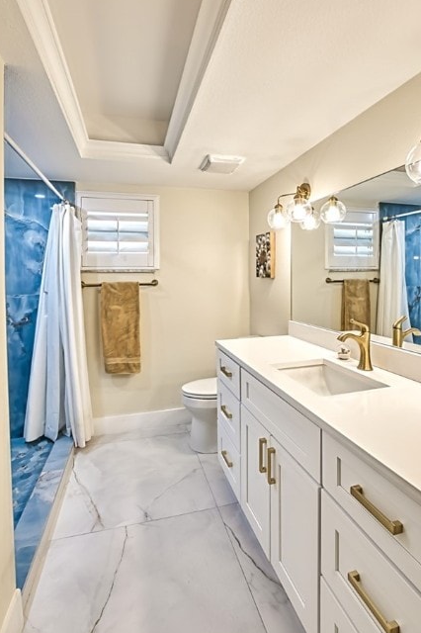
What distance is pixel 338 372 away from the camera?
1556 millimetres

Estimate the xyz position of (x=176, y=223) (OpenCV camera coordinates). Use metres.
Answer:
(-0.29, -0.81, 2.74)

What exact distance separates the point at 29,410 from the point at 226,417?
1.55 m

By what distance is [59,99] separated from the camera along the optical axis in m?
1.39

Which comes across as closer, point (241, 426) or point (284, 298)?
point (241, 426)

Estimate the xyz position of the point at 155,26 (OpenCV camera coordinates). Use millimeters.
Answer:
(-230, -1225, 1285)

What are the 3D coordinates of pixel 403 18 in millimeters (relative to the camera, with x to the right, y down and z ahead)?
(606, -936, 943)

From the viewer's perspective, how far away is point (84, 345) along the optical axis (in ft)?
8.19

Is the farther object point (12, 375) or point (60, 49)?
point (12, 375)

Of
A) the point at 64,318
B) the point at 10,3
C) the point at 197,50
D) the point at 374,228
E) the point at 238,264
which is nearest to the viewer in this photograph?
the point at 10,3

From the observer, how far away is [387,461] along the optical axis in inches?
29.3

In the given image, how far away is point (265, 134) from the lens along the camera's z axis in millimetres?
1709

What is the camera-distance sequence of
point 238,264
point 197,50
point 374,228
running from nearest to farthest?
1. point 197,50
2. point 374,228
3. point 238,264

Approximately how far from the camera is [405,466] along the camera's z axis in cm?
73

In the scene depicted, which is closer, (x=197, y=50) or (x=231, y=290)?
(x=197, y=50)

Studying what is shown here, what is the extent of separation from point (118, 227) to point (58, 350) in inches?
41.6

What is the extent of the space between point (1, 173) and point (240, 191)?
207 centimetres

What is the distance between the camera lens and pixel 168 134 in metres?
1.92

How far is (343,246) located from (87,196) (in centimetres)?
197

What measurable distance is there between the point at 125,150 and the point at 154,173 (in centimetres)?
35

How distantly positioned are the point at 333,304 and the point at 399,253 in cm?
49

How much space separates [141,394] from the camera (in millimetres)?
2851

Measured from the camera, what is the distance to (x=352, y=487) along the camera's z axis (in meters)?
0.85
